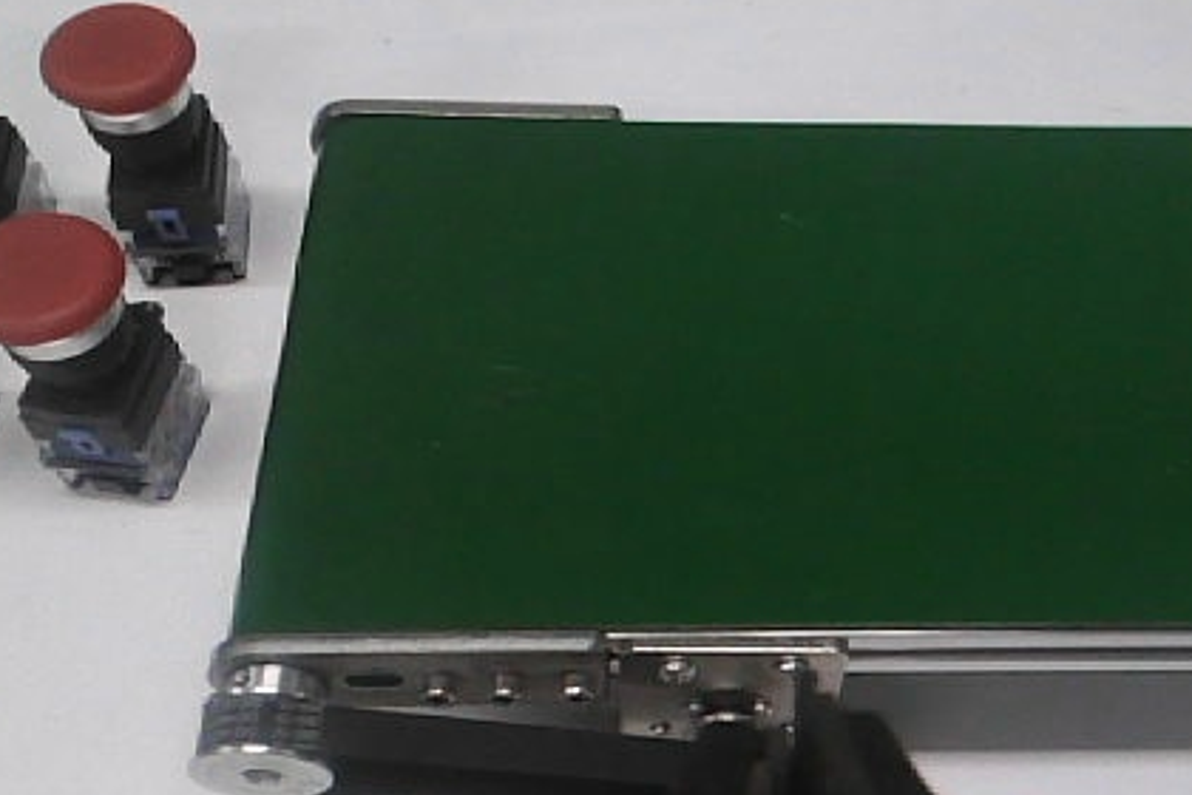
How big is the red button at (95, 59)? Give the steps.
True size ≈ 3.8 cm
Endpoints: (41, 59), (194, 59)
Size in pixels = 194 − 41 = 153 px
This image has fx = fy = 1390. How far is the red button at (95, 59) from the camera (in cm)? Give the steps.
Depth = focal length × true size / size in pixels = 1390 × 3.8 / 153 = 34.5 cm
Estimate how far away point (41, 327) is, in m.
0.32
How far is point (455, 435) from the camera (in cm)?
31.7
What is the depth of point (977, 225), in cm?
35.8
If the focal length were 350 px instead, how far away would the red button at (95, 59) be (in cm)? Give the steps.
Depth = focal length × true size / size in pixels = 350 × 3.8 / 153 = 8.7 cm
